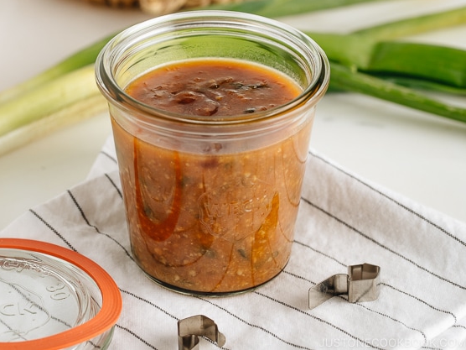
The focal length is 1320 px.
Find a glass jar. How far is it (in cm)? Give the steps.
Pixel: (211, 159)
Endpoints: (211, 11), (211, 293)
Span in pixels = 293 - 11 = 282 px
Real span: about 10.7 cm
Depth = focal length * real span / span in pixels = 1320 * 10.7 / 282 = 50.1 cm
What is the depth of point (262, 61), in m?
0.53
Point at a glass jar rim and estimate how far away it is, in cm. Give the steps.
Pixel: (202, 23)
Endpoints: (96, 60), (328, 64)
Span in pixels = sqrt((328 - 96)^2 + (64 - 60)^2) = 232 px
Real span: about 9.0 cm
Depth = focal length * real span / span in pixels = 1320 * 9.0 / 232 = 51.2 cm
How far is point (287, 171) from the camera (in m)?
0.50
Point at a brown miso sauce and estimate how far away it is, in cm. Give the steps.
Pixel: (211, 185)
Endpoints: (209, 292), (213, 59)
Span in pixels = sqrt((213 - 209)^2 + (292 - 59)^2) = 233 px
Real span: about 8.9 cm
Depth = focal length * real span / span in pixels = 1320 * 8.9 / 233 = 50.4 cm
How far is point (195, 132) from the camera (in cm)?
47.6
